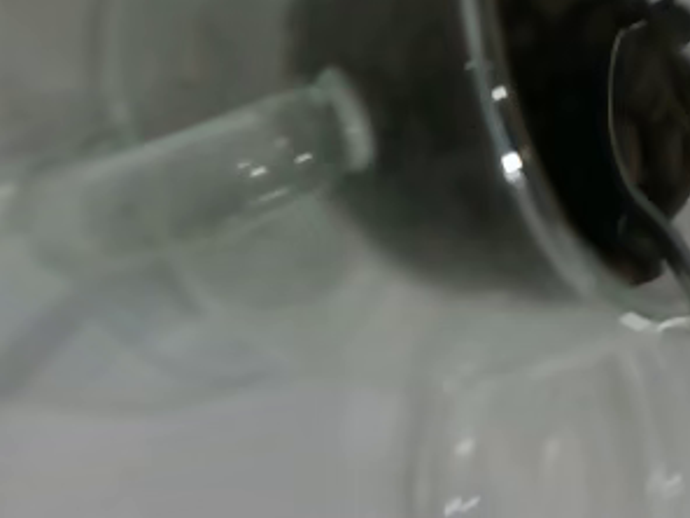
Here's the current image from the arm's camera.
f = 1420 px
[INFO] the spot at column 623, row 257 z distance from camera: 201mm
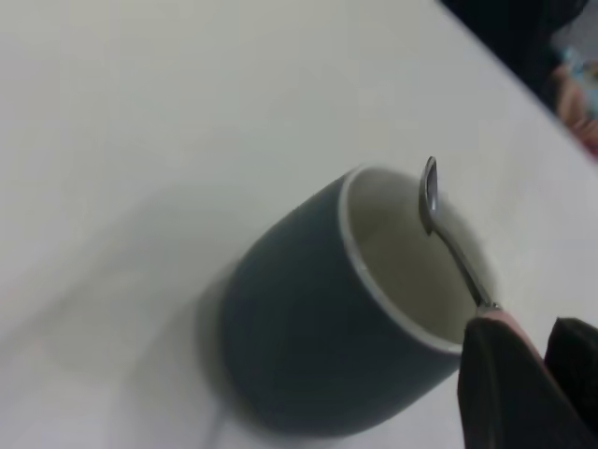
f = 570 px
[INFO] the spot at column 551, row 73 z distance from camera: 1098mm
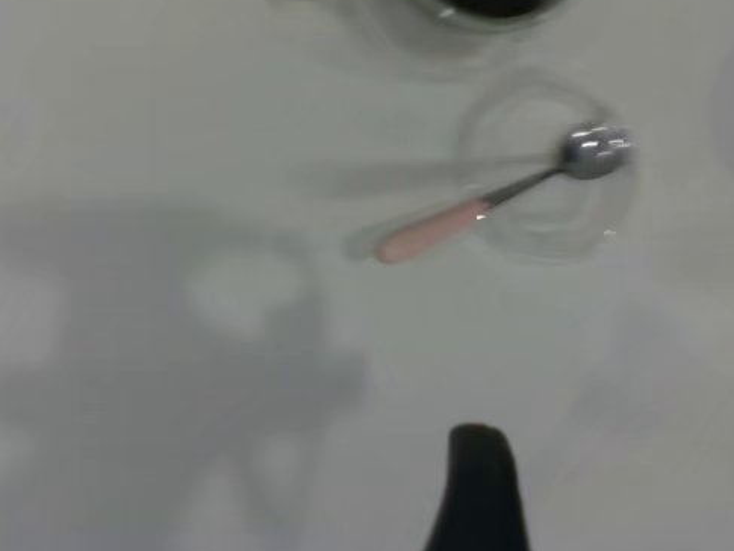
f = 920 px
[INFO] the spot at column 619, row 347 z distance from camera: 459mm
